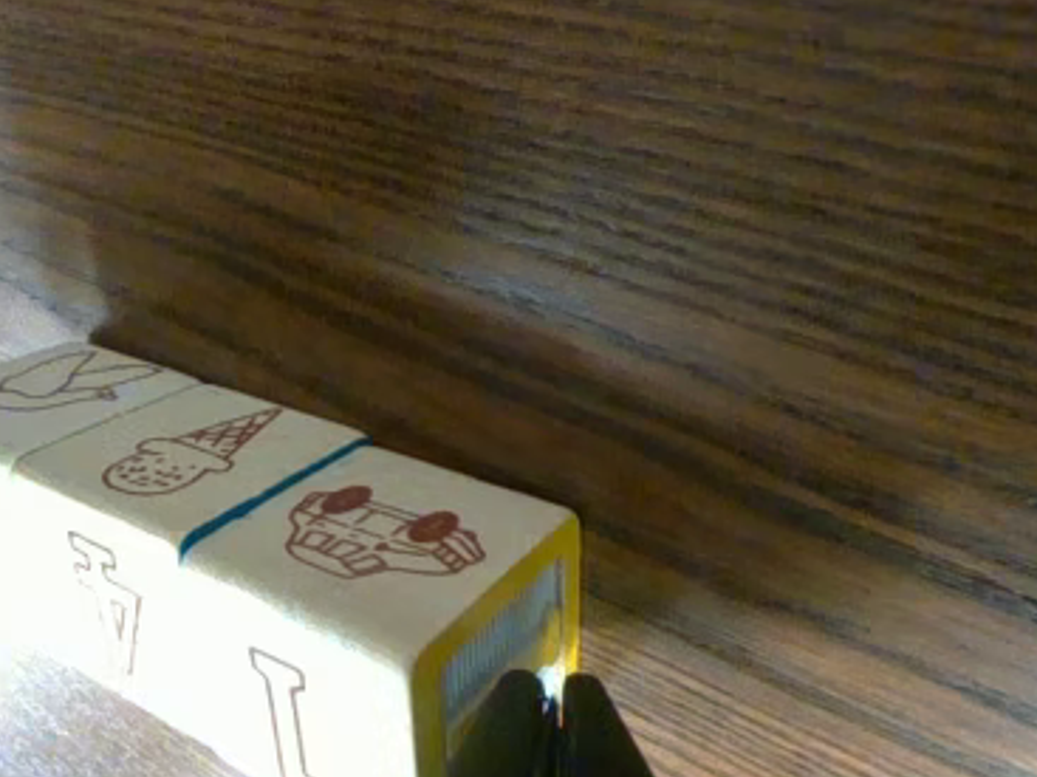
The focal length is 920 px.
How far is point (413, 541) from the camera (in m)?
0.10
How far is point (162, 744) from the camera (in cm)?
17.8
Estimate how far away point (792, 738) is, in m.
0.10
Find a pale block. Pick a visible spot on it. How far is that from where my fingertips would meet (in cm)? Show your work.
Where the fingertips would meet: at (543, 717), depth: about 9.5 cm
Pale block: at (380, 591), depth: about 8.7 cm
Ahead = object depth - fingertip depth = 8.7 - 9.5 = -0.8 cm
Right of the fingertips: about -1.6 cm
Down from the fingertips: about -1.5 cm
Straight-line distance = sqrt(ahead^2 + right^2 + down^2) = sqrt((-0.8)^2 + (-1.6)^2 + (-1.5)^2) = 2.3 cm
